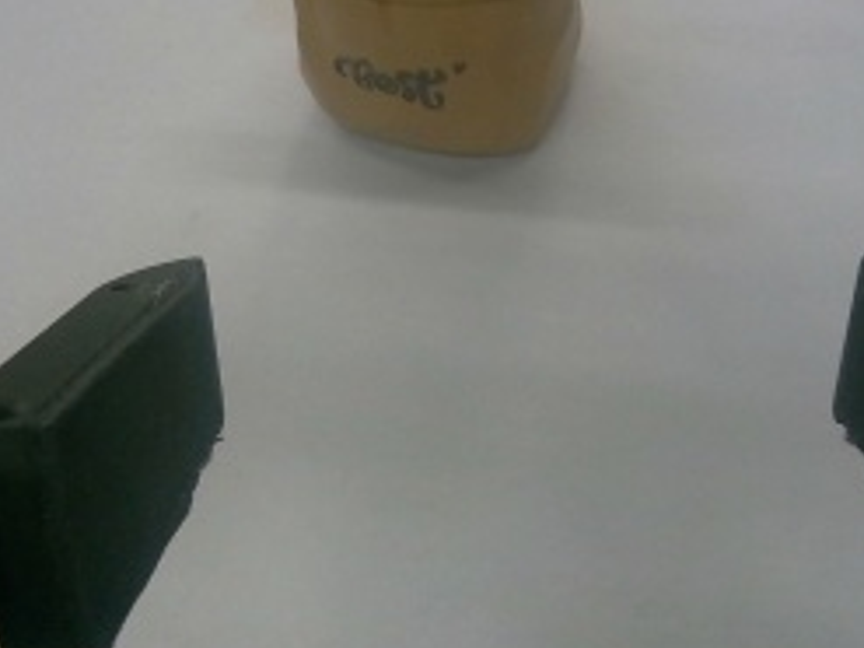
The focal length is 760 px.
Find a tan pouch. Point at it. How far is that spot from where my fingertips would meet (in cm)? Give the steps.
Where the fingertips would meet: pixel (534, 359), depth ≈ 11.2 cm
Tan pouch: pixel (435, 8), depth ≈ 18.0 cm
Forward = object depth − fingertip depth = 18.0 − 11.2 = 6.8 cm
Right of the fingertips ≈ -1.8 cm
Down from the fingertips ≈ -7.8 cm
Total distance = √(forward² + right² + down²) = √(6.8² + (-1.8)² + (-7.8)²) = 10.5 cm
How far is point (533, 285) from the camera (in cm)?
20.4
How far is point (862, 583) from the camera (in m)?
0.158
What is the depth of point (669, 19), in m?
0.254
